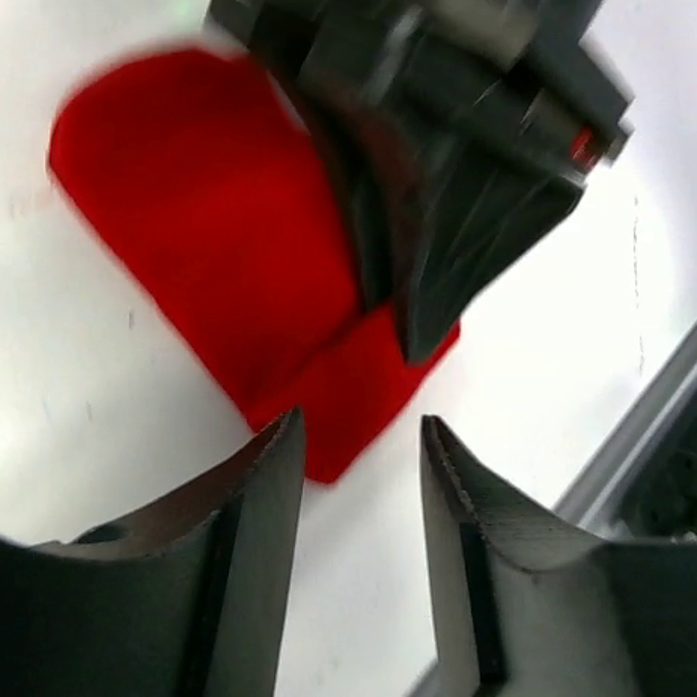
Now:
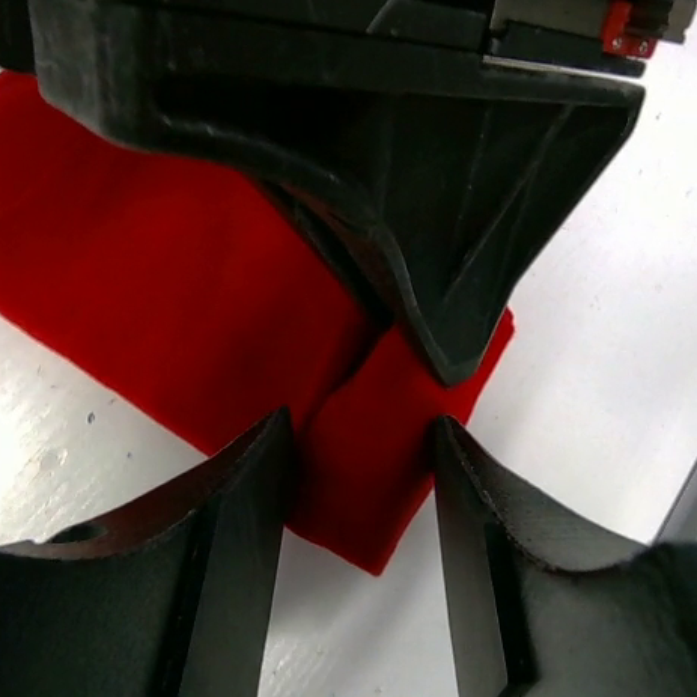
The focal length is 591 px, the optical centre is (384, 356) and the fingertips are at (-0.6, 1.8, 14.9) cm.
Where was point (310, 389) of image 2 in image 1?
[304, 341]
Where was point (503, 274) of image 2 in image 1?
[467, 290]
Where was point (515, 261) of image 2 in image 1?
[477, 283]
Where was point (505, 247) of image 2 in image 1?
[473, 270]
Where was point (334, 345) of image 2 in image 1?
[329, 315]
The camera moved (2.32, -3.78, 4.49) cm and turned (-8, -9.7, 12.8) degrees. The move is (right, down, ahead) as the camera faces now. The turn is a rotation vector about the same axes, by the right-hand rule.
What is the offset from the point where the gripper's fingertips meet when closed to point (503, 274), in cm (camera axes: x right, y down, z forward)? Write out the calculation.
Same point in image 1: (467, 290)
Lens distortion: small
Without the rotation = (467, 290) rotated by (8, 9.7, -12.8) degrees = (548, 171)
Shift in y = 171 - 274 = -103 px
Pixels from centre = 171 - 356 = -185 px
Depth = (focal length · move down - pixels from centre · move ahead) / shift = (591 · (-3.78) - (-185) · 4.49) / (-103) = (-2233.98 - (-830.65)) / (-103) = -1403.33 / (-103) = 13.6 cm
Right of the camera = (x - centre x) · depth / focal length = (503 - 384) · 13.6 / 591 = 2.7 cm
Down from the camera = (y - centre y) · depth / focal length = (274 - 356) · 13.6 / 591 = -1.9 cm
From the fingertips = (right, down, depth) - fingertips = (2.7, -1.9, 13.6) - (-0.6, 1.8, 14.9) = (3.3, -3.7, -1.3) cm
Between the fingers? no
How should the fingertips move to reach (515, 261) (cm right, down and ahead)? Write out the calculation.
Same point in image 1: (477, 283)
Lens distortion: small
Without the rotation = (477, 283) rotated by (8, 9.7, -12.8) degrees = (557, 161)
Shift in y = 161 - 261 = -100 px
Pixels from centre = 161 - 356 = -195 px
Depth = (focal length · move down - pixels from centre · move ahead) / shift = (591 · (-3.78) - (-195) · 4.49) / (-100) = (-2233.98 - (-875.55)) / (-100) = -1358.43 / (-100) = 13.6 cm
Right of the camera = (x - centre x) · depth / focal length = (515 - 384) · 13.6 / 591 = 3.0 cm
Down from the camera = (y - centre y) · depth / focal length = (261 - 356) · 13.6 / 591 = -2.2 cm
From the fingertips = (right, down, depth) - fingertips = (3.0, -2.2, 13.6) - (-0.6, 1.8, 14.9) = (3.6, -4.0, -1.3) cm
Between the fingers? no
